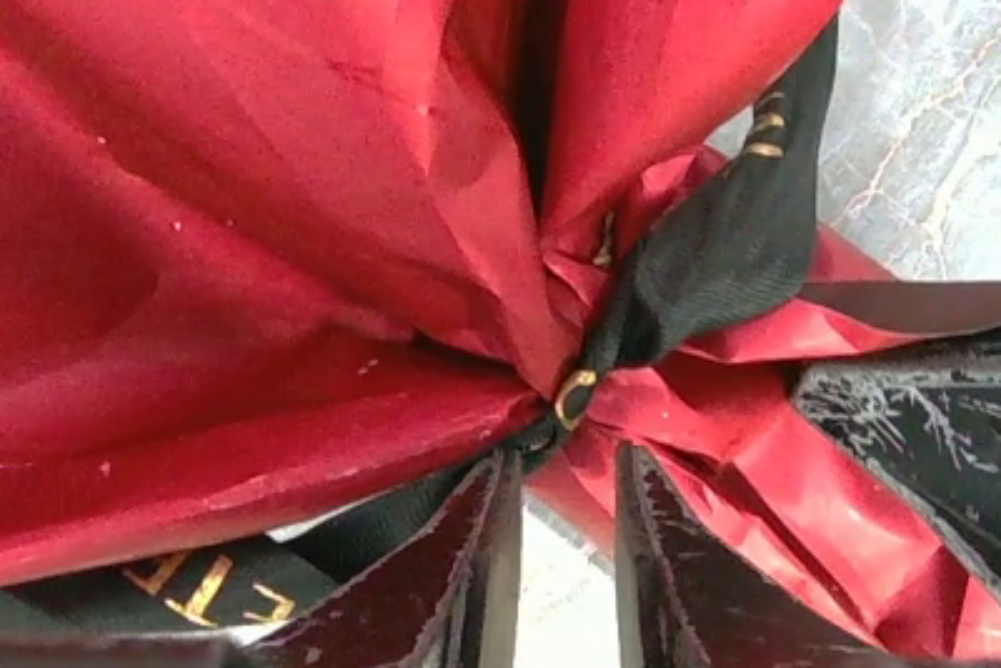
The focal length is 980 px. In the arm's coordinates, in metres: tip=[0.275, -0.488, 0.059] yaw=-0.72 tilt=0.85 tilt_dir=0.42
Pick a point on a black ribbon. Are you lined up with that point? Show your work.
Black ribbon: pixel (726, 246)
Going straight down, the gripper lands at: (562, 470)
Gap right in the picture ~ 0.016 m
Gap up in the picture ~ 0.034 m
Picture right, in the arm's axes = (cos(yaw), sin(yaw)) = (cos(-0.72), sin(-0.72)) = (0.752, -0.659)
Picture up, in the arm's axes = (-sin(yaw), cos(yaw)) = (0.659, 0.752)
Move = gap right * picture right + gap up * picture up = 0.016 * (0.752, -0.659) + 0.034 * (0.659, 0.752) = (0.034, 0.015) m
Goal = tip + move = (0.275, -0.488) + (0.034, 0.015) = (0.309, -0.473) m
Length of the move = sqrt(0.034**2 + 0.015**2) = 0.037 m
Lined up (within 0.02 m)? 0.037 >= 0.02, so no
